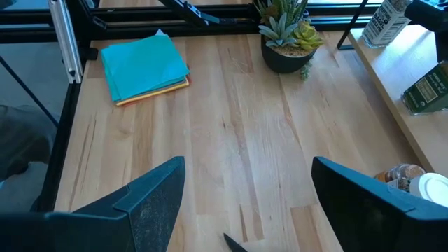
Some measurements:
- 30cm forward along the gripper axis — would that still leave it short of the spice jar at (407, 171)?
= No
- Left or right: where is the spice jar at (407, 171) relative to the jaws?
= right
